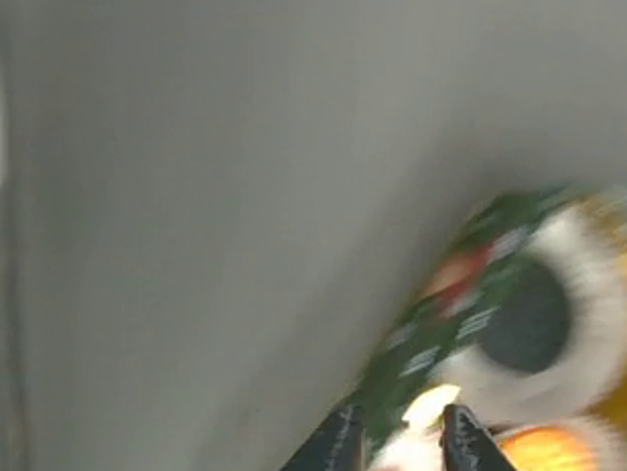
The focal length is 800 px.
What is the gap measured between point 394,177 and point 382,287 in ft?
0.13

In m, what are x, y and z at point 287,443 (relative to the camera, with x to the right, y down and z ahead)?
(-0.009, 0.073, 0.275)

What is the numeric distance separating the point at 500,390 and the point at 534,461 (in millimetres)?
30

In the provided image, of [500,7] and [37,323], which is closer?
[37,323]

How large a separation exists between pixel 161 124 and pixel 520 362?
143mm

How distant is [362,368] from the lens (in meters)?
0.28

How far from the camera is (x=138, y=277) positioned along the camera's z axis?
0.860 feet

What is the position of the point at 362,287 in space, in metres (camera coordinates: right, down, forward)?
(0.018, 0.019, 0.281)

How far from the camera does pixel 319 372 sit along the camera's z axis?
0.28 metres

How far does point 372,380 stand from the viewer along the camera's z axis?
270 millimetres

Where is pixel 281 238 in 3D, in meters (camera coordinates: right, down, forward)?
(-0.010, 0.002, 0.274)

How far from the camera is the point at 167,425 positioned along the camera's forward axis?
0.868 feet

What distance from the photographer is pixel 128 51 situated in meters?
0.26

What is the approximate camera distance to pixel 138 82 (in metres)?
0.26

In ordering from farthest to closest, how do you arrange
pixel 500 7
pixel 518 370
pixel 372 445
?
pixel 500 7 > pixel 518 370 > pixel 372 445

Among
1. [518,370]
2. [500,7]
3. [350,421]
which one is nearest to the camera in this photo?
[350,421]

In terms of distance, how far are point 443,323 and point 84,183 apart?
12.2 cm

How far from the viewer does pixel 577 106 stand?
30.1cm

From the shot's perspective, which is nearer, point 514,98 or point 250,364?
point 250,364

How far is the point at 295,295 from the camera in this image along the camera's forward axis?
27.5 centimetres

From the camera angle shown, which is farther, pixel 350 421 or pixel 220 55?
pixel 220 55

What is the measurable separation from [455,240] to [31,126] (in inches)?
5.73
